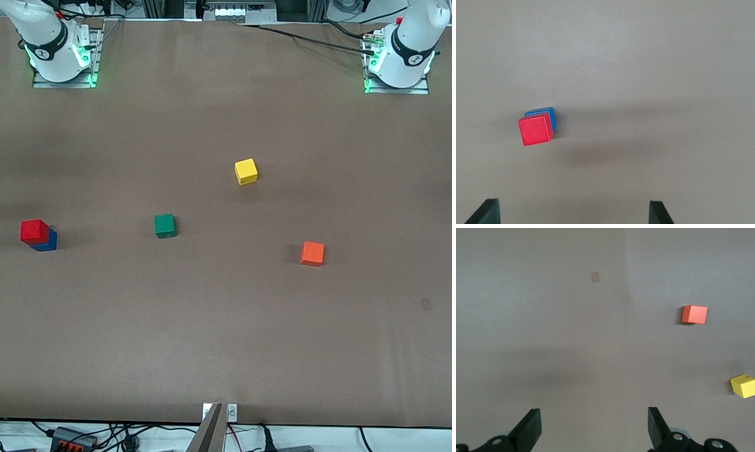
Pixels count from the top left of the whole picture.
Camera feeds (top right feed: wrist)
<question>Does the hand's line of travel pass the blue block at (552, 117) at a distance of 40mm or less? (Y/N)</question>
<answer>N.</answer>
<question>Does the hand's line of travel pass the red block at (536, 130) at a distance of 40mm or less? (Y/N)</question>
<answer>N.</answer>
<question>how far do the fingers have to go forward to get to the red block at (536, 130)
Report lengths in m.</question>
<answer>0.293</answer>
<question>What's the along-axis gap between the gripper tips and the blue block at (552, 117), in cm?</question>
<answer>36.1</answer>
